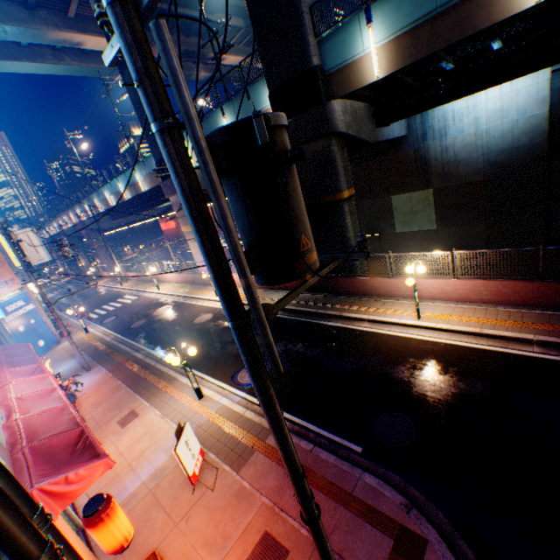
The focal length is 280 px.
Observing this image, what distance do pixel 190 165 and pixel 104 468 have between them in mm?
4820

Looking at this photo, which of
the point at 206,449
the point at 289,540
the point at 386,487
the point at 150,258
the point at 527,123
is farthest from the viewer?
the point at 150,258

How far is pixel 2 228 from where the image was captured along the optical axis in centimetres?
1269

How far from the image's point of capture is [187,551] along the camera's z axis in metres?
5.95

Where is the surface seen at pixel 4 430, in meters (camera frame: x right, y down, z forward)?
(-5.19, 2.83, 5.28)

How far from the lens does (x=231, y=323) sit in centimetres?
275

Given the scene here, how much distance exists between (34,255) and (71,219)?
154 ft

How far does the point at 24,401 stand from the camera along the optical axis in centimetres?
640

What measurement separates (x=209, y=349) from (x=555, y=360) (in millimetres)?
13065

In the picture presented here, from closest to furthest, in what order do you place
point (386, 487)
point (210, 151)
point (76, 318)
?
point (210, 151), point (386, 487), point (76, 318)

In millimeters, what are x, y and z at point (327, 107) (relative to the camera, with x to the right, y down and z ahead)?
(2225, -8062, 13062)

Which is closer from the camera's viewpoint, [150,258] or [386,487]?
[386,487]

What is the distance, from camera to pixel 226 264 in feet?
8.55

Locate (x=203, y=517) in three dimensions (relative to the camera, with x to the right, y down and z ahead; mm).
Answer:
(-1779, 5521, 6508)

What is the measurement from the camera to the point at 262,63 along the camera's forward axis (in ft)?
46.8

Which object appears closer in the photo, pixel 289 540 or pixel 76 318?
pixel 289 540

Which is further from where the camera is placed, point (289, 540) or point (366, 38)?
point (366, 38)

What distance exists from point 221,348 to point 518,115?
20990 millimetres

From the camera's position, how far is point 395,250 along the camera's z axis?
78.8ft

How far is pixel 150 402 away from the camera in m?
11.1

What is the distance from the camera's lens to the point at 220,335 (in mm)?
15328

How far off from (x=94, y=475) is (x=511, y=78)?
19017 mm

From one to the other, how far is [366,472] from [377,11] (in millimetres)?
15767
